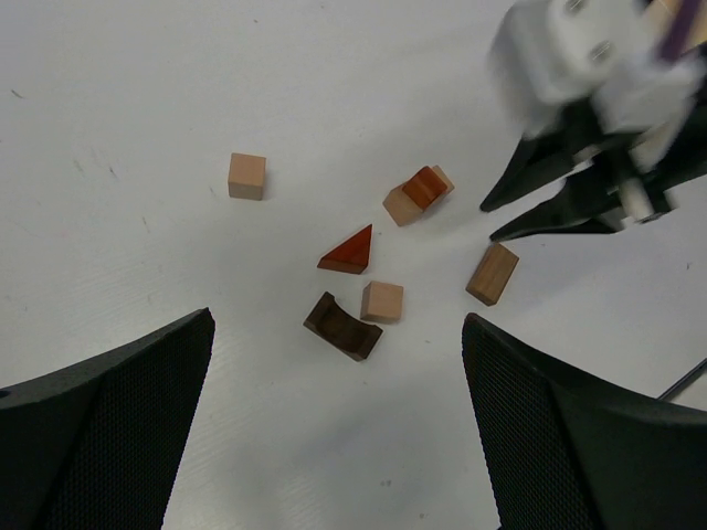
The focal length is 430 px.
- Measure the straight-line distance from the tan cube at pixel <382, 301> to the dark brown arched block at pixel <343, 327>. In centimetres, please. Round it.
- Approximately 4 centimetres.
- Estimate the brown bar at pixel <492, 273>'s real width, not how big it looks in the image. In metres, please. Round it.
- Approximately 0.03 metres.
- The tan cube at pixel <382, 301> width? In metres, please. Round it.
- Approximately 0.03 metres.
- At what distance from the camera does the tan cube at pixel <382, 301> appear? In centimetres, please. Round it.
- Approximately 38 centimetres.
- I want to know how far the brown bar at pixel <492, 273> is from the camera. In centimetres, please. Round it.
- Approximately 43 centimetres.
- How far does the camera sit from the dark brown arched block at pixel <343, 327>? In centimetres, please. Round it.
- Approximately 38 centimetres.
